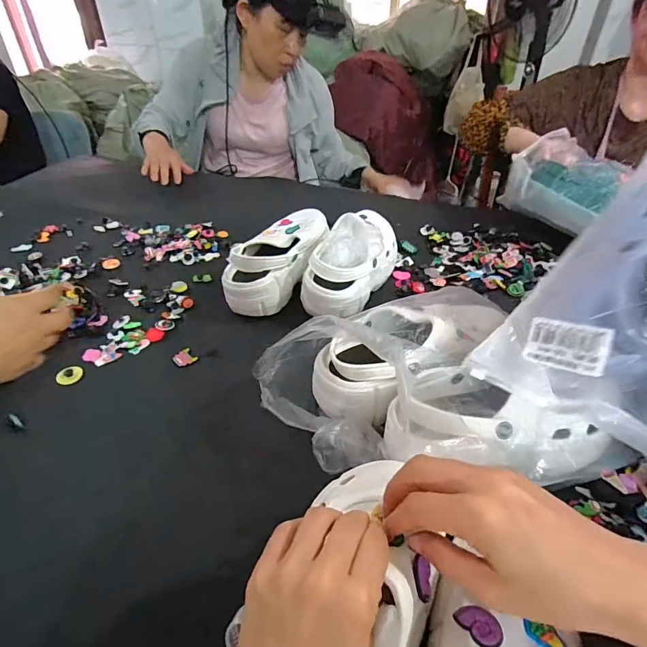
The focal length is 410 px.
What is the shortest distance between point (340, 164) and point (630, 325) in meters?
1.066

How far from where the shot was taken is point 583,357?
332 mm

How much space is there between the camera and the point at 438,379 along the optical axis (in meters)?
0.414

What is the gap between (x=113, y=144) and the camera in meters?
2.335

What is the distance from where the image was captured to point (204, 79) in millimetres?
1083

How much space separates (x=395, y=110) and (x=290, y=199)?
4.684 feet

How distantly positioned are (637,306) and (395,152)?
7.185 feet

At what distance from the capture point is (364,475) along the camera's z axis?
13.90 inches

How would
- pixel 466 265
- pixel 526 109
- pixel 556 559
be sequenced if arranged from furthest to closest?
pixel 526 109
pixel 466 265
pixel 556 559

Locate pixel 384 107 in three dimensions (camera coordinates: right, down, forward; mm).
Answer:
(320, -1137, 2159)

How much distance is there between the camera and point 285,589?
218mm

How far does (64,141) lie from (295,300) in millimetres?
1470

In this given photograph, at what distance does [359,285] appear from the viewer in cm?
58.8

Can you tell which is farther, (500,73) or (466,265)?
(500,73)

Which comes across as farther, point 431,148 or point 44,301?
point 431,148

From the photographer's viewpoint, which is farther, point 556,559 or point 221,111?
point 221,111

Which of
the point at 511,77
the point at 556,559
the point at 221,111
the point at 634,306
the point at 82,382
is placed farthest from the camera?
the point at 511,77

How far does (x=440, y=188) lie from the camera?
2.666 meters

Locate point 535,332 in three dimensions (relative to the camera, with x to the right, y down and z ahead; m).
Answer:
(0.185, 0.008, 0.358)

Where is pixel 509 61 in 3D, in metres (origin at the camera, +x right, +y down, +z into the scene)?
(1.036, -1.461, 2.292)

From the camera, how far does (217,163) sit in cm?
124.4

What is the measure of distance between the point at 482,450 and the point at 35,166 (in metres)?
1.797

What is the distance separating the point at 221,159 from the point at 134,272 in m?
0.639
